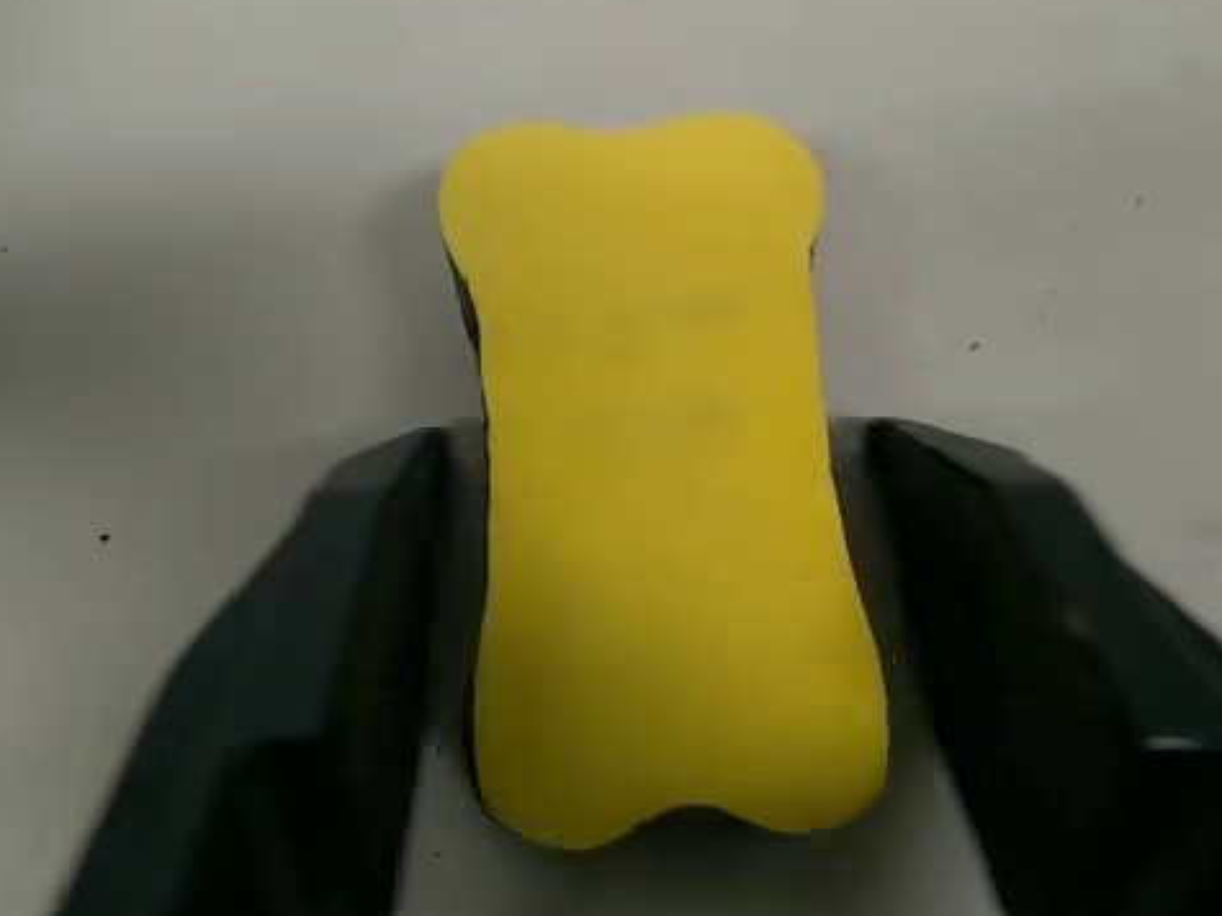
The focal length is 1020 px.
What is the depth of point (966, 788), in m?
0.087
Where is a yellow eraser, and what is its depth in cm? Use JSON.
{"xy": [667, 482], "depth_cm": 8.8}
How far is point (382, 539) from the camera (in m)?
0.077
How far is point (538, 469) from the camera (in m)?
0.089
